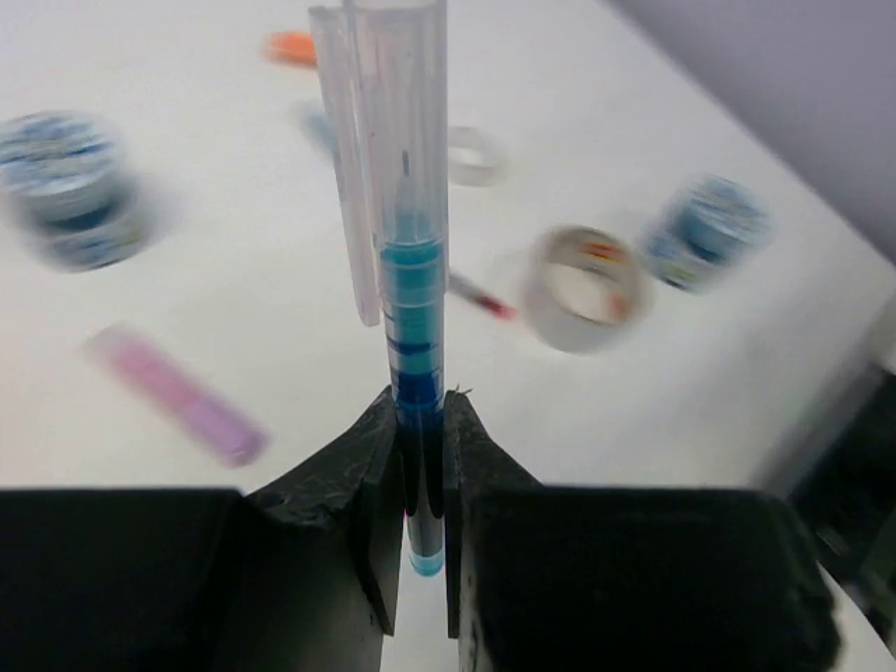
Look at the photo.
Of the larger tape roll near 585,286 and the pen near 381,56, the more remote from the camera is the larger tape roll.
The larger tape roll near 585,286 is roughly 9.0 centimetres across.
